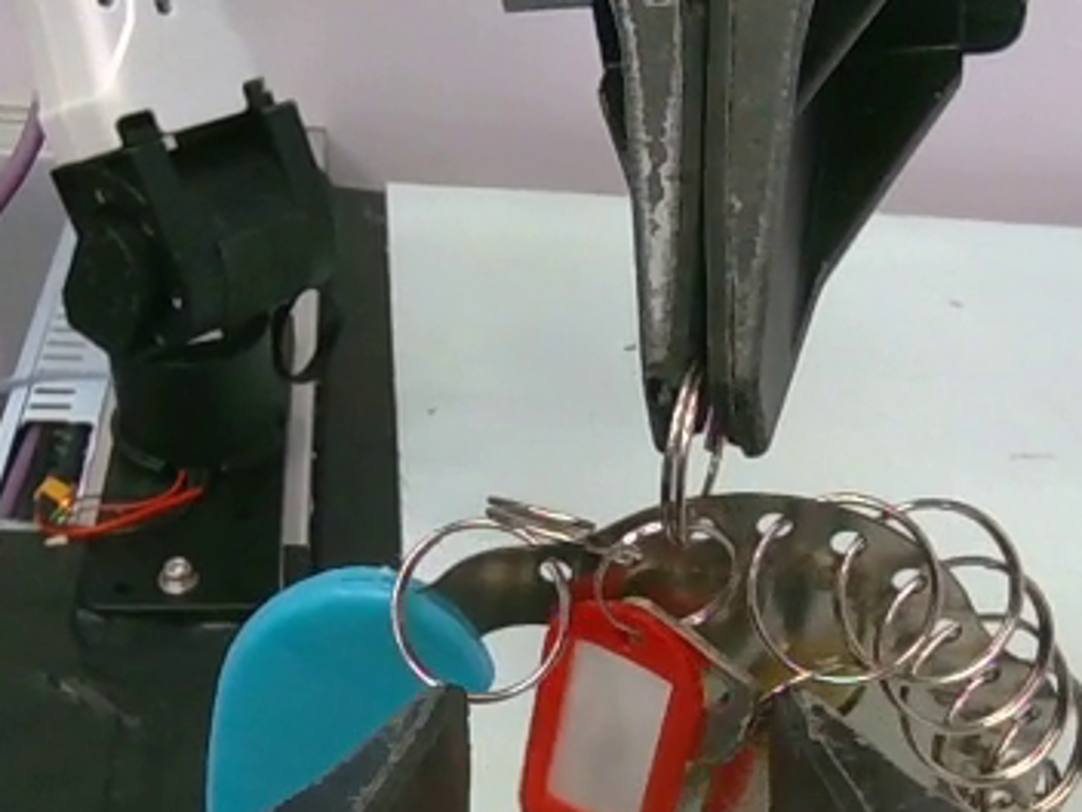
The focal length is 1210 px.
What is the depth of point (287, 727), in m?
0.167
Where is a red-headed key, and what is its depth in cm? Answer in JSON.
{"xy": [622, 705], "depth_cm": 15.4}
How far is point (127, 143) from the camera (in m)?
0.383
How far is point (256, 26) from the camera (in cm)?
69.6
